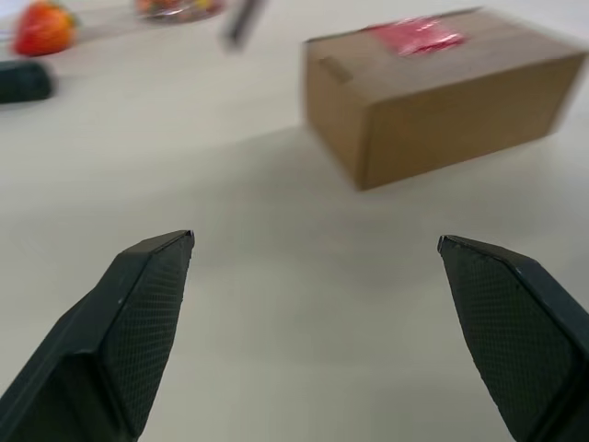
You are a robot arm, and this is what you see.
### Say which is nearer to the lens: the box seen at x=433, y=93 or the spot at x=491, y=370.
the spot at x=491, y=370

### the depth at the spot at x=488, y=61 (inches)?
about 8.8 inches

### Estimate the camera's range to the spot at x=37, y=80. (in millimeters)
about 351 millimeters

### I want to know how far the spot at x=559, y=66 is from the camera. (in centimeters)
about 22.4 centimeters

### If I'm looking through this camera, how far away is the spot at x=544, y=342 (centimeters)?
about 6.2 centimeters

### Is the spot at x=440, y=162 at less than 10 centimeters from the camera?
no

